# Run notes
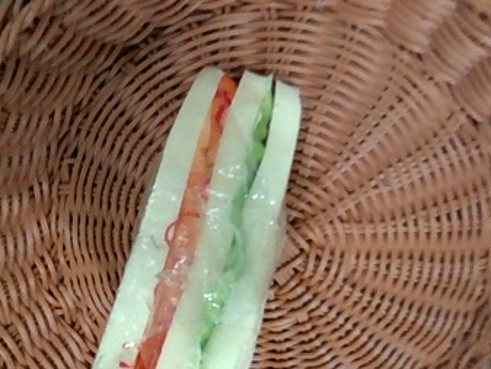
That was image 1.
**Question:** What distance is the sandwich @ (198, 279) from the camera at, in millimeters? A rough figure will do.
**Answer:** 195

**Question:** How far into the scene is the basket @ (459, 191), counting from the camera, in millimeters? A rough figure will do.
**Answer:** 254

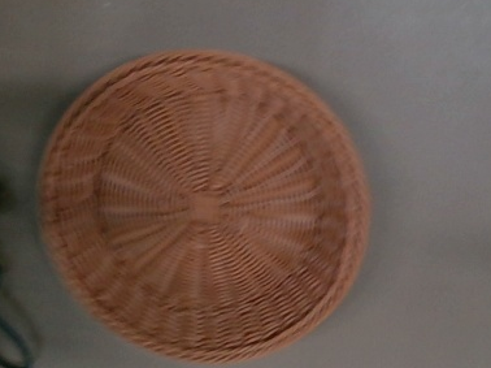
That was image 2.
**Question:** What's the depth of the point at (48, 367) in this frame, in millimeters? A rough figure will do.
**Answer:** 566

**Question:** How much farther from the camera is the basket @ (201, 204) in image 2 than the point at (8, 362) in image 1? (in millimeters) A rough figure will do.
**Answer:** 211

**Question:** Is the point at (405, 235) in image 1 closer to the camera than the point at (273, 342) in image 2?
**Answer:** Yes.

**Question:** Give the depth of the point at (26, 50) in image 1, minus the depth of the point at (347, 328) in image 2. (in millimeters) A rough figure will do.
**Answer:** -295

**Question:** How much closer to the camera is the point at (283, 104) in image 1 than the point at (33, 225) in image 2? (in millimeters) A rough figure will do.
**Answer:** 282

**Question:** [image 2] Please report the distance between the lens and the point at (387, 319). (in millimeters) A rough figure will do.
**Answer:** 521

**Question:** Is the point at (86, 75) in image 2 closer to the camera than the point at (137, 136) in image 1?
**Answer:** No.

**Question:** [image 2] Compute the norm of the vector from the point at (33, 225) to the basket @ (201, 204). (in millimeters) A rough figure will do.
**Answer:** 183

